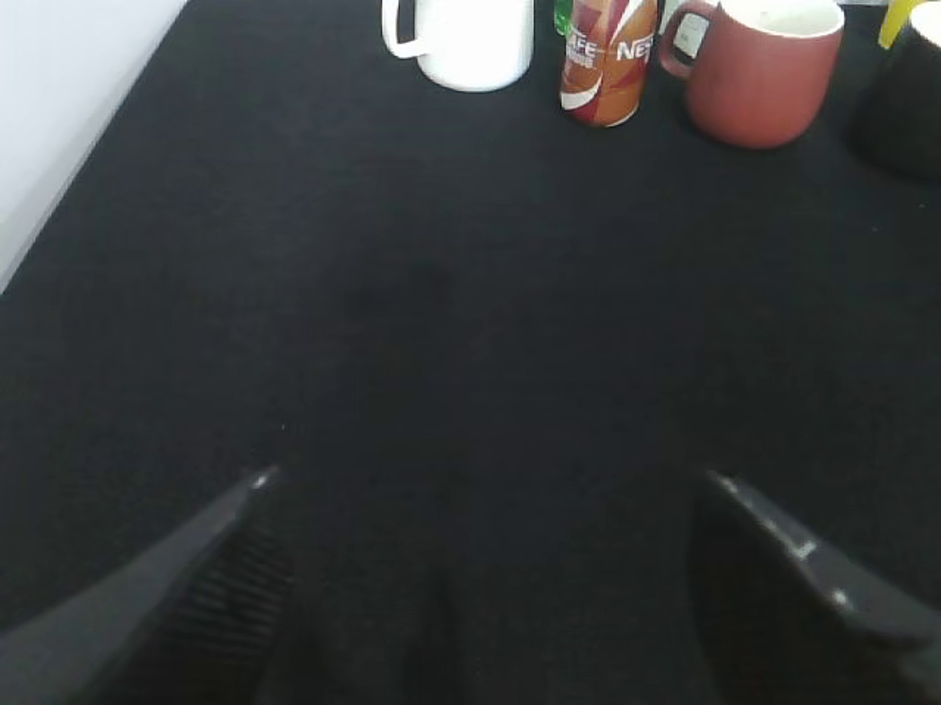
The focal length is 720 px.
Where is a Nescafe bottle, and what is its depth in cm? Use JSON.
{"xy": [606, 62], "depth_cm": 47.1}
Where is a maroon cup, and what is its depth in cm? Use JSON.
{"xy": [763, 71], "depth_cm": 45.5}
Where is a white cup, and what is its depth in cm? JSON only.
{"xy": [474, 38], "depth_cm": 49.7}
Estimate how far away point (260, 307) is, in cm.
37.1
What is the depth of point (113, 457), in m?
0.309
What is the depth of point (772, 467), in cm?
31.1
